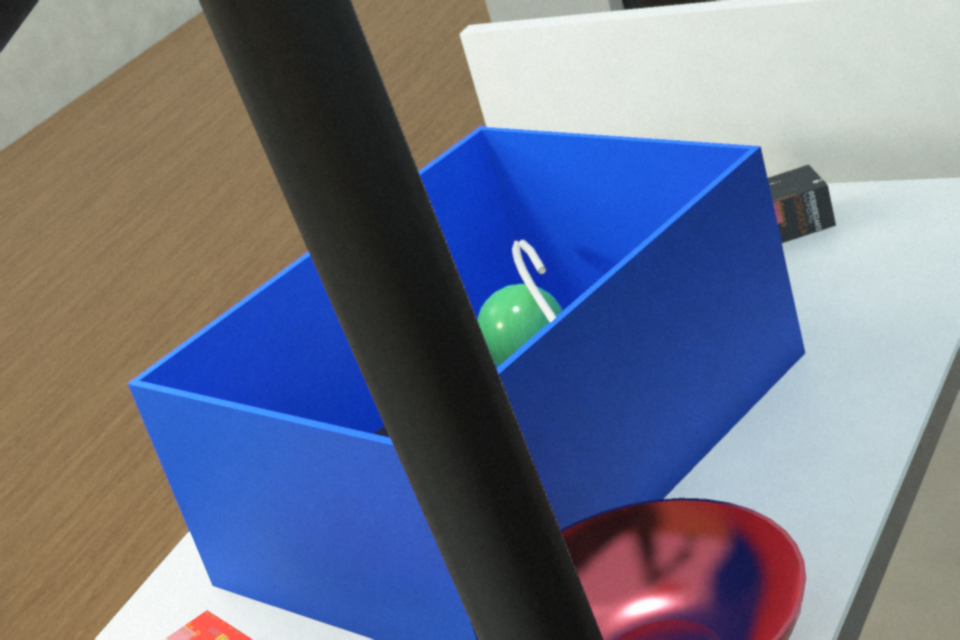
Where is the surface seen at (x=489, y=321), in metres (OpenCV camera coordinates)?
(0.007, 0.001, 1.348)

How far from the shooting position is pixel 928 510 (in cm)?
181.8

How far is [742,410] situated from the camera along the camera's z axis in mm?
1306

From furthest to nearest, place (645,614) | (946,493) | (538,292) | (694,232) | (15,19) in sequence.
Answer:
1. (946,493)
2. (538,292)
3. (694,232)
4. (645,614)
5. (15,19)

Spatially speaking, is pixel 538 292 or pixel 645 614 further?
pixel 538 292

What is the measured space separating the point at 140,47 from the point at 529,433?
4.576m

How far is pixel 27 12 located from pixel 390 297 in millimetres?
186

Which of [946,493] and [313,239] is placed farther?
[946,493]

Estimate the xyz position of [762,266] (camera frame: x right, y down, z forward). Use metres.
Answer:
(0.198, -0.038, 1.303)

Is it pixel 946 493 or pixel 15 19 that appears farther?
pixel 946 493

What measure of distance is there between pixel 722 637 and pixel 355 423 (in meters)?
0.385

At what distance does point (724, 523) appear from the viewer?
113.2 cm

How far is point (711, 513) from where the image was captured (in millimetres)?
1136

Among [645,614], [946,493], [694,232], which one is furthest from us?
[946,493]

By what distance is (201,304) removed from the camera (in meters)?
3.835

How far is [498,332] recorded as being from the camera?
1.342m

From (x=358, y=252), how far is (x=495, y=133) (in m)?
0.686

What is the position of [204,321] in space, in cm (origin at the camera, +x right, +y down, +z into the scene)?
(-55.8, 0.3, 375.9)

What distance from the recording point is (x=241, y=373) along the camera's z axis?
129.1 centimetres

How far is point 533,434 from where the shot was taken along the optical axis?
3.723 ft

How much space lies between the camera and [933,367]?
4.260ft

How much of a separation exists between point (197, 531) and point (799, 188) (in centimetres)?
57.0

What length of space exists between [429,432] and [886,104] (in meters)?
0.908
